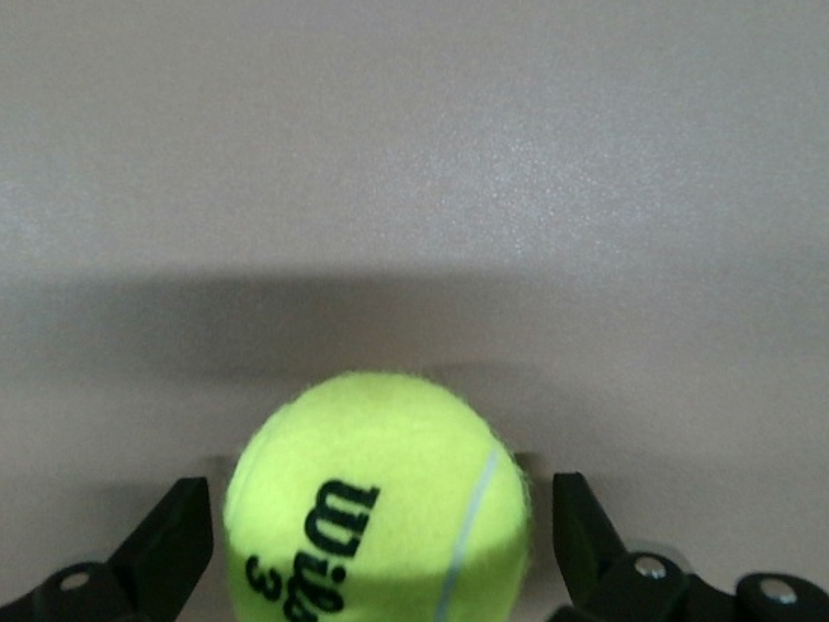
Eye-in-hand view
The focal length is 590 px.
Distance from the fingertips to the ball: 2 inches.
